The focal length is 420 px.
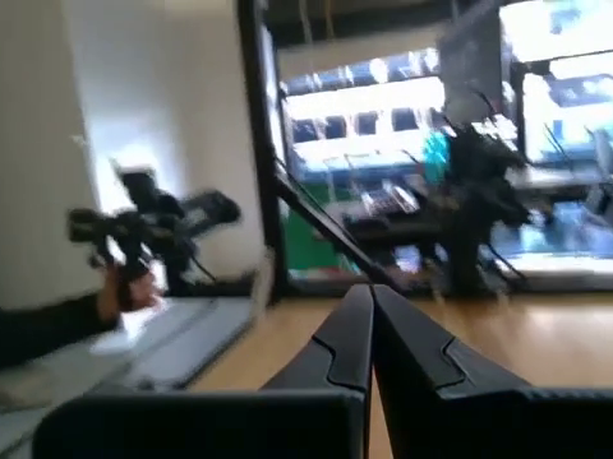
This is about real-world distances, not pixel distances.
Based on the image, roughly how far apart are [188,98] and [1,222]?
1433 mm

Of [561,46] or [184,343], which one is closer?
[184,343]

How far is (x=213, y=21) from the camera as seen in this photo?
320.4 cm

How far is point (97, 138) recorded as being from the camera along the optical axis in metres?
2.512

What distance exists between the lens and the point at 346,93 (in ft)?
11.047

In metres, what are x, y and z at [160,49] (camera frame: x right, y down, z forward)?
(-0.988, -1.229, 2.890)

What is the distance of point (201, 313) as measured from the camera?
0.806 metres

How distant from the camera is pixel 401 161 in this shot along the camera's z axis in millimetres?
3320

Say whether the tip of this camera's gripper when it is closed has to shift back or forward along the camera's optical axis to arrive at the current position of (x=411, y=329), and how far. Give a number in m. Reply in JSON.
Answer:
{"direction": "back", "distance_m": 0.031}

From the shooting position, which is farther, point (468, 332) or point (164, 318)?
point (164, 318)

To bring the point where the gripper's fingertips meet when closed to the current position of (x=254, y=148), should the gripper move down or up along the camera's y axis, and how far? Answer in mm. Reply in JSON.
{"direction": "up", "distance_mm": 171}

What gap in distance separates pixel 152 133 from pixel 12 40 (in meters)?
0.850

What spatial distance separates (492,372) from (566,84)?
12.437 feet

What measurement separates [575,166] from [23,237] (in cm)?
395.3

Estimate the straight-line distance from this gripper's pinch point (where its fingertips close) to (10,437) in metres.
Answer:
0.539

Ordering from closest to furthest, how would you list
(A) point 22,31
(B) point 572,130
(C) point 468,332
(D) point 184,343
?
(C) point 468,332, (D) point 184,343, (A) point 22,31, (B) point 572,130

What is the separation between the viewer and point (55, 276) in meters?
2.683

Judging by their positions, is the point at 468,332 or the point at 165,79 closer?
the point at 468,332

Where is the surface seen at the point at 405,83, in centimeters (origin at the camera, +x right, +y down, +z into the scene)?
(77.8, -114.2, 319.5)

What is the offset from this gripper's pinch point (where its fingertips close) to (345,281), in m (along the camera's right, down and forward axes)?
(0.063, 0.087, 0.740)

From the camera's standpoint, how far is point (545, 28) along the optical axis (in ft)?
9.959

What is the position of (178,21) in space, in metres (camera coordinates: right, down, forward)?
(-0.899, -1.472, 2.986)

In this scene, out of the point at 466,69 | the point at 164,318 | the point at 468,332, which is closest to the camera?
the point at 468,332

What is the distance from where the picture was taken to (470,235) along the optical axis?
71.2 cm

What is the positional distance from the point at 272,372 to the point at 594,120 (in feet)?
11.580

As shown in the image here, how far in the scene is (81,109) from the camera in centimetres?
243.0

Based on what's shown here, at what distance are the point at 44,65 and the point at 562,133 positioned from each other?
356.7 centimetres
